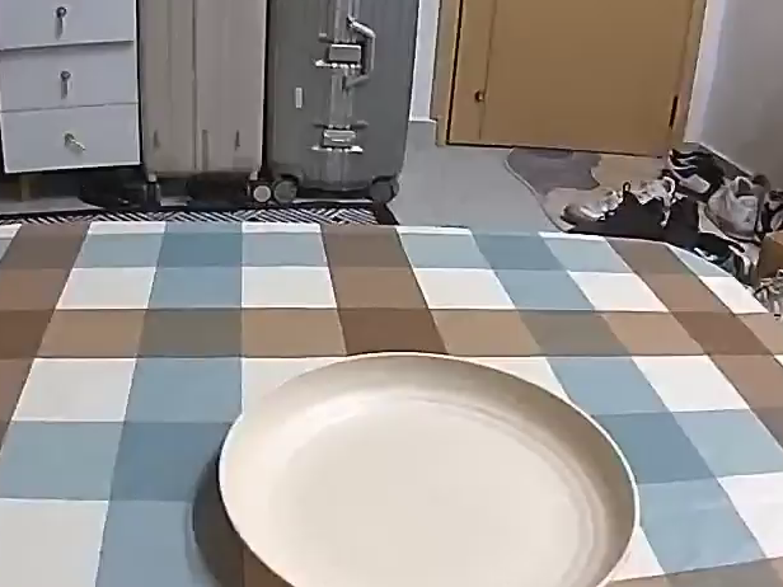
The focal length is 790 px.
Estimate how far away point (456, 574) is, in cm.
33.6
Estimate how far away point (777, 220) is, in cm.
187.6
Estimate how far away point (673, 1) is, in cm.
232.9
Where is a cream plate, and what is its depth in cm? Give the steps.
Location: (427, 508)
Endpoints: (218, 463), (634, 533)
Size in pixels = sqrt((634 - 218)^2 + (533 - 463)^2) = 422 px
Physical size: about 19.6 cm
Depth = focal length * physical size / size in pixels = 790 * 19.6 / 422 = 36.7 cm
